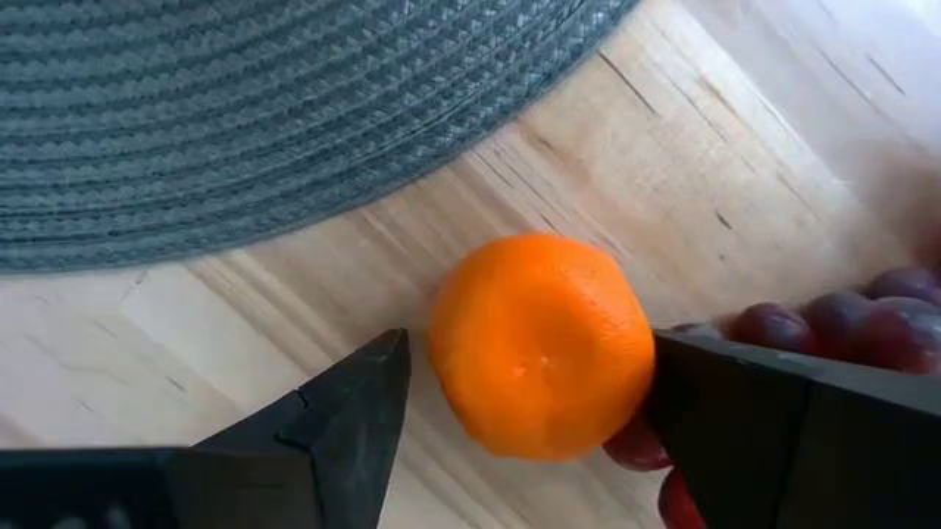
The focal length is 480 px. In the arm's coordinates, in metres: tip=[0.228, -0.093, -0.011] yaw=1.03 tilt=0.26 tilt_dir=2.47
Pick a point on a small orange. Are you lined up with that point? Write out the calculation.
Small orange: at (540, 337)
Going straight down, the gripper lands at: (525, 346)
Error right in the picture ≈ -0.001 m
Error up in the picture ≈ 0.010 m
Picture right, in the arm's axes = (cos(yaw), sin(yaw)) = (cos(1.03), sin(1.03)) = (0.515, 0.857)
Picture up, in the arm's axes = (-sin(yaw), cos(yaw)) = (-0.857, 0.515)
Move = error right · picture right + error up · picture up = -0.001 · (0.515, 0.857) + 0.010 · (-0.857, 0.515) = (-0.009, 0.004) m
New position = tip + move = (0.228, -0.093) + (-0.009, 0.004) = (0.219, -0.089) m
Distance to move = √((-0.009)² + 0.004²) = 0.010 m
Lined up (within 0.02 m)? 0.010 < 0.02, so yes
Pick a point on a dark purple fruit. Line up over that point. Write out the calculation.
Dark purple fruit: at (769, 325)
Going straight down, the gripper lands at: (525, 346)
Error right in the picture ≈ 0.052 m
Error up in the picture ≈ 0.007 m
Picture right, in the arm's axes = (cos(yaw), sin(yaw)) = (cos(1.03), sin(1.03)) = (0.515, 0.857)
Picture up, in the arm's axes = (-sin(yaw), cos(yaw)) = (-0.857, 0.515)
Move = error right · picture right + error up · picture up = 0.052 · (0.515, 0.857) + 0.007 · (-0.857, 0.515) = (0.021, 0.048) m
New position = tip + move = (0.228, -0.093) + (0.021, 0.048) = (0.249, -0.045) m
Distance to move = √(0.021² + 0.048²) = 0.052 m
Lined up before moving (within 0.02 m)? 0.052 ≥ 0.02, so no
